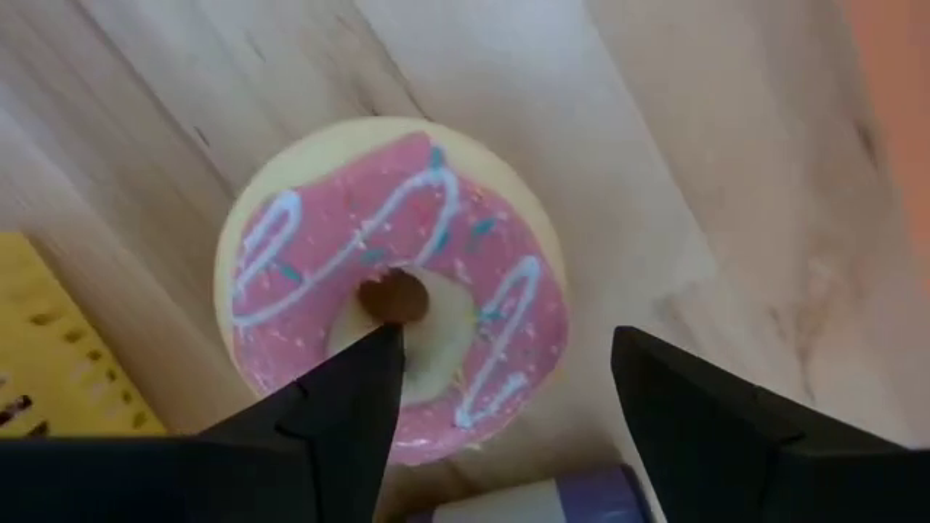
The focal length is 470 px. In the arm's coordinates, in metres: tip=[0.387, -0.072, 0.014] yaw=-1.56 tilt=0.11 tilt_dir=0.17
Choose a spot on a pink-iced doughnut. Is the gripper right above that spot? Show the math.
Pink-iced doughnut: pixel (395, 292)
Spot straight below the gripper: (510, 343)
Offset right in the picture ≈ -0.027 m
Offset up in the picture ≈ 0.010 m
Picture right, in the arm's axes = (cos(yaw), sin(yaw)) = (cos(-1.56), sin(-1.56)) = (0.011, -1.000)
Picture up, in the arm's axes = (-sin(yaw), cos(yaw)) = (1.000, 0.011)
Move = offset right * picture right + offset up * picture up = -0.027 * (0.011, -1.000) + 0.010 * (1.000, 0.011) = (0.010, 0.027) m
Goal = tip + move = (0.387, -0.072) + (0.010, 0.027) = (0.397, -0.045) m
Distance to move = sqrt(0.010^2 + 0.027^2) = 0.029 m
Lined up (within 0.02 m)? 0.029 >= 0.02, so no
